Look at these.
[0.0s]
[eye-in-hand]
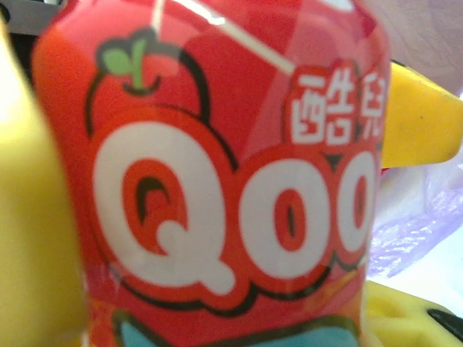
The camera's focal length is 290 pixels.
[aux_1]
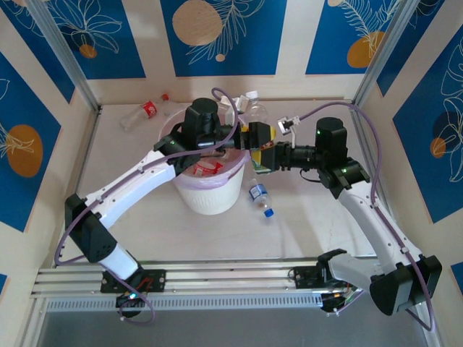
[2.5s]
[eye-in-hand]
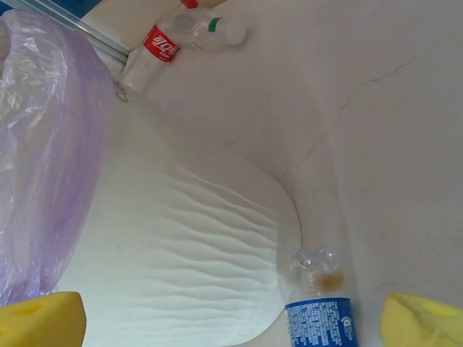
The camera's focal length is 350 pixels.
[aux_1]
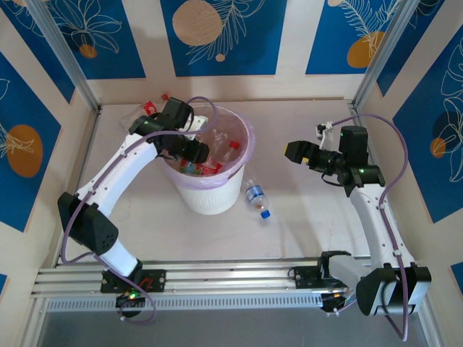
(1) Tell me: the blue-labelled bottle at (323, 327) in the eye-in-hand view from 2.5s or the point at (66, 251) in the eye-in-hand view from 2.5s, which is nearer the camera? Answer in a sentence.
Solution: The point at (66, 251) in the eye-in-hand view from 2.5s is in front.
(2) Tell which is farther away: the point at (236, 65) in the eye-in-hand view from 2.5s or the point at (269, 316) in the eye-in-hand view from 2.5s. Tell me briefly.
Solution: Probably the point at (236, 65) in the eye-in-hand view from 2.5s.
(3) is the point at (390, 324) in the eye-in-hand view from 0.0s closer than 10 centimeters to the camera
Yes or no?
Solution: yes
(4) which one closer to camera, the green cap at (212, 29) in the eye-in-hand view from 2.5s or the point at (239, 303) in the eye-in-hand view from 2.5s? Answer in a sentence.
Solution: The point at (239, 303) in the eye-in-hand view from 2.5s is closest.
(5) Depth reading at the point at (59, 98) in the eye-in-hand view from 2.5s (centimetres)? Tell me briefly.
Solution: 17.4 centimeters, roughly.
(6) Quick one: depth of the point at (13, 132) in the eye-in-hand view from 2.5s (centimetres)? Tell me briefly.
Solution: Looks like 16.3 centimeters.
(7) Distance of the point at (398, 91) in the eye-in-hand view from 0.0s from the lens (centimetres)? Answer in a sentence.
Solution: Its depth is about 7.5 centimeters.
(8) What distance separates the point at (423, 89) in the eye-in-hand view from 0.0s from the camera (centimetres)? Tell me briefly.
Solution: Roughly 7.4 centimeters from the viewpoint.
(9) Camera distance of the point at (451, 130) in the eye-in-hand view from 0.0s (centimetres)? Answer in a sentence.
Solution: It's roughly 7.6 centimeters from the lens.
